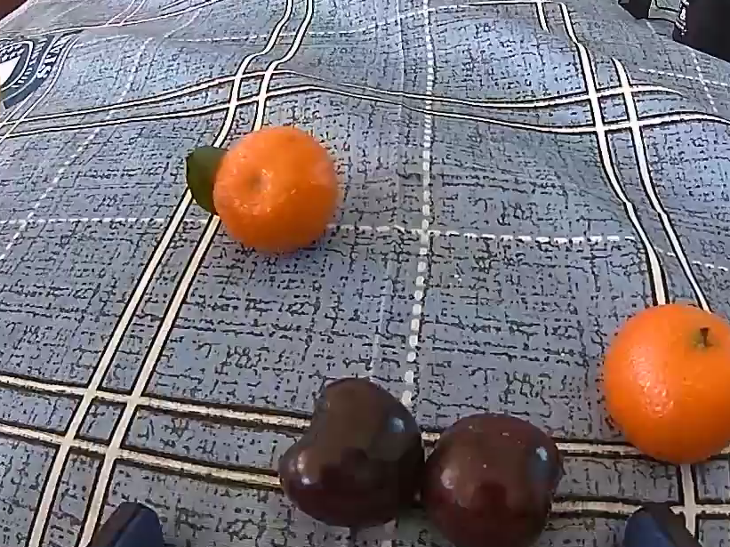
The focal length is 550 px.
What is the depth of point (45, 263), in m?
0.16
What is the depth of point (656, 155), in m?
0.19
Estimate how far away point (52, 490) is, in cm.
11.5
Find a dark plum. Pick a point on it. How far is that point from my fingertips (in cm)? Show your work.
Where the fingertips would meet: pixel (394, 490), depth: about 13.1 cm
Dark plum: pixel (355, 470), depth: about 10.0 cm
Ahead = object depth - fingertip depth = 10.0 - 13.1 = -3.1 cm
Right of the fingertips: about -0.7 cm
Down from the fingertips: about -1.2 cm
Straight-line distance = sqrt(ahead^2 + right^2 + down^2) = sqrt((-3.1)^2 + (-0.7)^2 + (-1.2)^2) = 3.4 cm
